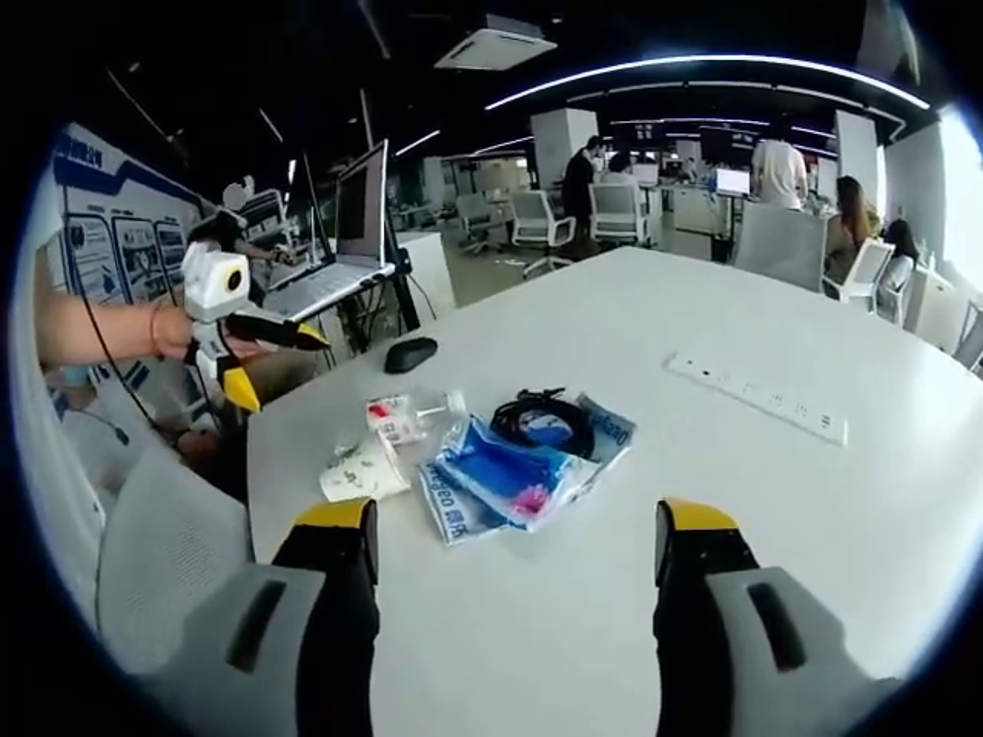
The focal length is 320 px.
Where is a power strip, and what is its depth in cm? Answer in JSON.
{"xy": [776, 403], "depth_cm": 31.0}
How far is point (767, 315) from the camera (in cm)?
49.8
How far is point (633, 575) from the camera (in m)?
0.197
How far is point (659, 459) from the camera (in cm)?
29.1
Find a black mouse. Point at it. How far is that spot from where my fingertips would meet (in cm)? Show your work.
Where the fingertips would meet: at (534, 490), depth ≈ 12.8 cm
Black mouse: at (407, 353), depth ≈ 51.6 cm
Forward = object depth - fingertip depth = 51.6 - 12.8 = 38.8 cm
Right of the fingertips ≈ -17.6 cm
Down from the fingertips ≈ -6.2 cm
Straight-line distance = sqrt(forward^2 + right^2 + down^2) = sqrt(38.8^2 + (-17.6)^2 + (-6.2)^2) = 43.1 cm
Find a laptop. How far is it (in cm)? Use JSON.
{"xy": [363, 215], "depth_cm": 56.6}
